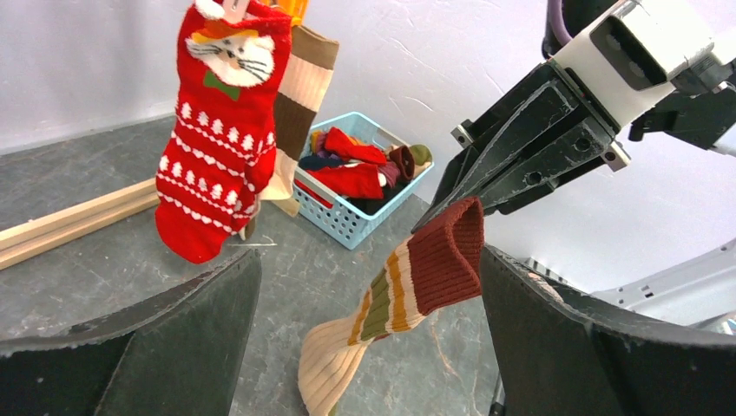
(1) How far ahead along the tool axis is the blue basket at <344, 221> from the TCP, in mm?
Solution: 274 mm
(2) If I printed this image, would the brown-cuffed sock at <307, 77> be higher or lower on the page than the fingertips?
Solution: Higher
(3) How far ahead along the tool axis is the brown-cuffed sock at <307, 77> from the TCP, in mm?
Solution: 271 mm
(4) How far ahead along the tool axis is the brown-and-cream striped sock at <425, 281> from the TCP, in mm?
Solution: 26 mm
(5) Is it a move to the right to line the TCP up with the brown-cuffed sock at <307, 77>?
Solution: No
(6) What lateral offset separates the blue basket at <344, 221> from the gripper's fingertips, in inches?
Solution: Left: 1.7 in
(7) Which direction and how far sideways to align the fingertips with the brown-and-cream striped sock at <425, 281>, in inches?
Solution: Right: 1.3 in
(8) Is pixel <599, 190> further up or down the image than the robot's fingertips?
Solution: Up
